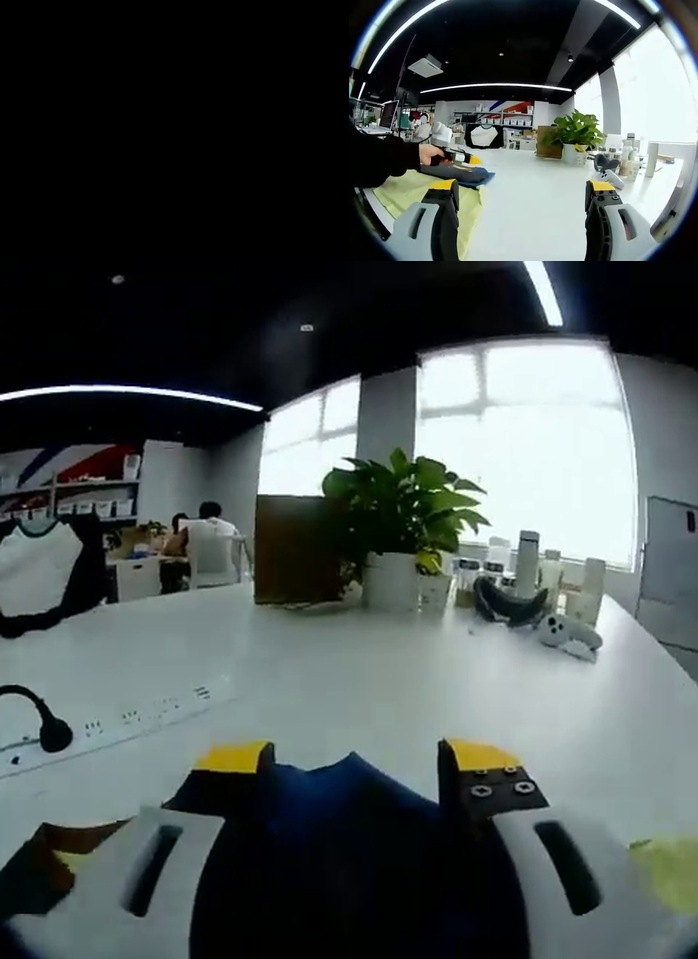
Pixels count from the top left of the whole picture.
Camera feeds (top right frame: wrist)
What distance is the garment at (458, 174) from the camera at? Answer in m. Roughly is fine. 0.4
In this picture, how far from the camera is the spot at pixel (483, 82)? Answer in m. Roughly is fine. 4.1
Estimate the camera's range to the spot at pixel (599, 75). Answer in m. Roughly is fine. 2.2
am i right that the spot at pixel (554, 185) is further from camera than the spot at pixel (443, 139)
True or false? True
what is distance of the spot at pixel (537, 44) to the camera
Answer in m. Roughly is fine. 2.0
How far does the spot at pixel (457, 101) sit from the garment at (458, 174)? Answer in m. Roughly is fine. 6.5
